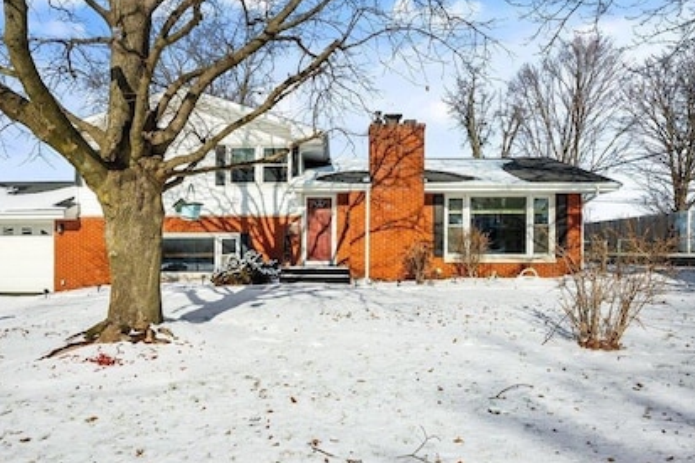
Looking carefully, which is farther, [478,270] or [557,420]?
[478,270]

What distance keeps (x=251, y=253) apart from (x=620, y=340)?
10.4 metres

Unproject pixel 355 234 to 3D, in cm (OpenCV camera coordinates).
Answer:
(22, 11, 1539)

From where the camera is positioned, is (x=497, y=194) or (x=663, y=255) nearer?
(x=663, y=255)

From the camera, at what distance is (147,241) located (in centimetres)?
636

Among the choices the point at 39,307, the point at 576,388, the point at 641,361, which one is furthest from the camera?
the point at 39,307

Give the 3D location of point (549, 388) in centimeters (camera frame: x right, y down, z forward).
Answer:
(187, 146, 485)

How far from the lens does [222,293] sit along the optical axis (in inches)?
445

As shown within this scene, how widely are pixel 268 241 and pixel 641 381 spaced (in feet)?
40.9

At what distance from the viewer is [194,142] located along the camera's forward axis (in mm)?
16884

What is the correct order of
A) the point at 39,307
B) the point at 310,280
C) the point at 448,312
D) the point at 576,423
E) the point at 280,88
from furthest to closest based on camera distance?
1. the point at 310,280
2. the point at 39,307
3. the point at 448,312
4. the point at 280,88
5. the point at 576,423

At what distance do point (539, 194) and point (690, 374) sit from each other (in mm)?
11032

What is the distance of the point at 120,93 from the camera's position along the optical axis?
642 centimetres

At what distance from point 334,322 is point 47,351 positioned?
155 inches

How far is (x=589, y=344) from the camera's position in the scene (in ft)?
20.4

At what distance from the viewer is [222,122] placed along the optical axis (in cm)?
1636

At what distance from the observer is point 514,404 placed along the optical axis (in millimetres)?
4438

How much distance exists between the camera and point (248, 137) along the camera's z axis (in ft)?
52.9

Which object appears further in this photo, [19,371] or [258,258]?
[258,258]

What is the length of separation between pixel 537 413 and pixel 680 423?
0.99m

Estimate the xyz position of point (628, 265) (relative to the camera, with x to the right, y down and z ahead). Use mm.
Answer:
(3754, 459, 7107)

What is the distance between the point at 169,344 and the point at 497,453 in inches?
162

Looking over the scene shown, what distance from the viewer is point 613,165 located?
31.5 metres
